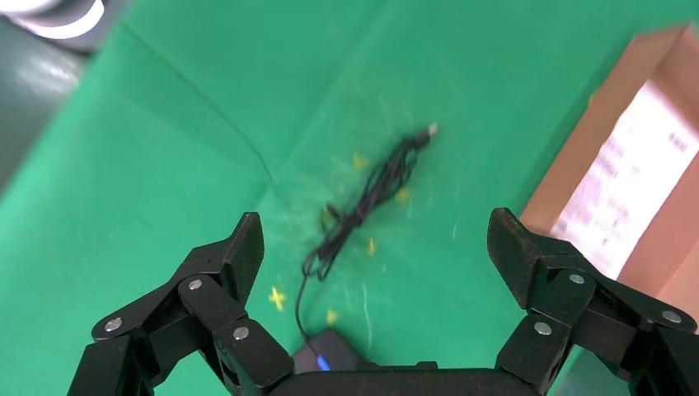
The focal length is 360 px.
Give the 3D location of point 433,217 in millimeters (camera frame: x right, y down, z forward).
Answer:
(63, 12, 274)

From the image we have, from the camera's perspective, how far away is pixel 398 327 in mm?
289

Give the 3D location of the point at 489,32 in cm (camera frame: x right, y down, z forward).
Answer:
(9.7, -12.0, 25.3)

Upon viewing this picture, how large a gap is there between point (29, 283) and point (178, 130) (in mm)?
128

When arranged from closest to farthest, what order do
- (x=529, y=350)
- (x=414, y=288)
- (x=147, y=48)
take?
1. (x=529, y=350)
2. (x=147, y=48)
3. (x=414, y=288)

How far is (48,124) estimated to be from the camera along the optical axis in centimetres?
19.8

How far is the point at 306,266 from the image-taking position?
257 mm

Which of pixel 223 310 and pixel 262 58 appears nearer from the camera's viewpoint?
pixel 223 310

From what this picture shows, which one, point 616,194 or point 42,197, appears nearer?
point 42,197

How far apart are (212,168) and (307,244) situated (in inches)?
3.18

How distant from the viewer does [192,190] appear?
0.740 feet

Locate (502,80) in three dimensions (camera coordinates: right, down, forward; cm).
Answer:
(11.1, -9.0, 26.4)

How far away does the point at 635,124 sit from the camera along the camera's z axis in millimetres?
302

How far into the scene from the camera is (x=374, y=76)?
0.782 ft

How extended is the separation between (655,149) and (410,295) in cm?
25.6

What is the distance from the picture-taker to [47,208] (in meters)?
0.207

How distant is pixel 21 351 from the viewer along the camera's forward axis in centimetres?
22.2

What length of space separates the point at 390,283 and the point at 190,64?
20.1cm

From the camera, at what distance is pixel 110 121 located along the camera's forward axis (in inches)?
8.08

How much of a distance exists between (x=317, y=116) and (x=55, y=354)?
0.226m

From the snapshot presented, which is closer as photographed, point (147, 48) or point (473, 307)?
point (147, 48)

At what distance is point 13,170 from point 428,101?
10.01 inches

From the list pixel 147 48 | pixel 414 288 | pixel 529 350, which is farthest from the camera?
pixel 414 288
